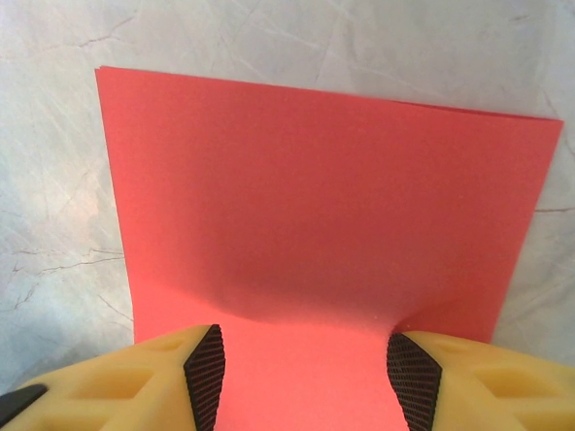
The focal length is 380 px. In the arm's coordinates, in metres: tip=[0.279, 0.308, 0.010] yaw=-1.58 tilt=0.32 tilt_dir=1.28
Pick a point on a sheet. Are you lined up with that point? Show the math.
Sheet: at (325, 199)
Where the gripper would land: (315, 335)
Error right in the picture ≈ 0.003 m
Error up in the picture ≈ 0.037 m
Picture right, in the arm's axes = (cos(yaw), sin(yaw)) = (cos(-1.58), sin(-1.58)) = (-0.009, -1.000)
Picture up, in the arm's axes = (-sin(yaw), cos(yaw)) = (1.000, -0.009)
Move = error right × picture right + error up × picture up = 0.003 × (-0.009, -1.000) + 0.037 × (1.000, -0.009) = (0.037, -0.003) m
Target = tip + move = (0.279, 0.308) + (0.037, -0.003) = (0.316, 0.305) m
Distance to move = √(0.037² + (-0.003)²) = 0.037 m
Lined up (within 0.02 m)? 0.037 ≥ 0.02, so no
